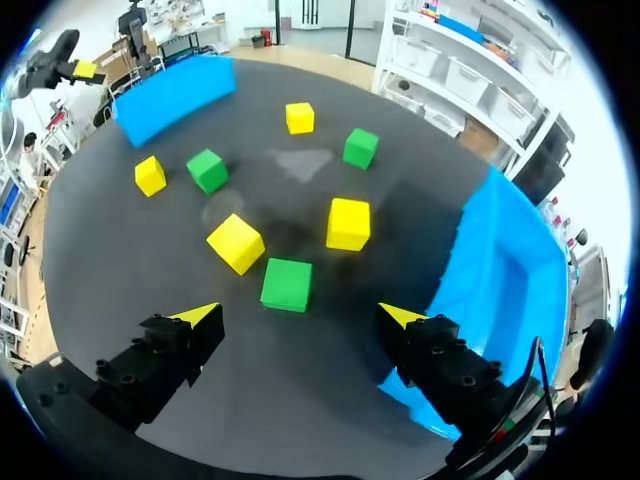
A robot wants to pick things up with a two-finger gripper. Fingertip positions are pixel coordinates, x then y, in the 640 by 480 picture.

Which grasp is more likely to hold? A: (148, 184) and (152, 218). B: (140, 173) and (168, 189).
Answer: B

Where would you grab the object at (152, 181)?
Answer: [[137, 191], [171, 169]]

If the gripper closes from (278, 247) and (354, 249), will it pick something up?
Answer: No

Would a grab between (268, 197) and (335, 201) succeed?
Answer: No

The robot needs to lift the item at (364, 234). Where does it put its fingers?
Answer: [[315, 227], [374, 233]]

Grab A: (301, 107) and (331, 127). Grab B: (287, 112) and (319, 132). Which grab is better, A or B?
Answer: B

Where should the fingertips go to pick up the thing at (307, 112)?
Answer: [[278, 125], [318, 121]]

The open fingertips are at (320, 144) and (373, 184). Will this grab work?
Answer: No

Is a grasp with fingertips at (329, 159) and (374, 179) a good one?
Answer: No

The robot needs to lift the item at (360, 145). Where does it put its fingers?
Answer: [[338, 145], [381, 161]]

